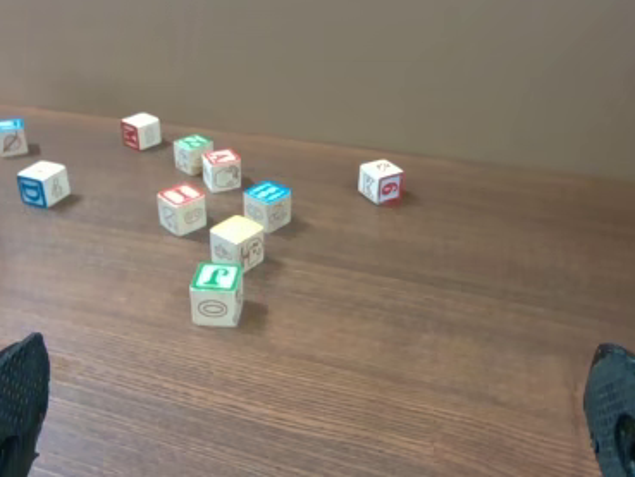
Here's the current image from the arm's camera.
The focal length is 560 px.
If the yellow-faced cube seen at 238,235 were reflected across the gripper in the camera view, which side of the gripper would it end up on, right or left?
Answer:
right
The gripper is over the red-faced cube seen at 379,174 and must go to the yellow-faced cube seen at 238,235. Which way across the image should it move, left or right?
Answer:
left
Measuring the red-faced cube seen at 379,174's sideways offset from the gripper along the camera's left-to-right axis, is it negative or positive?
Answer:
positive
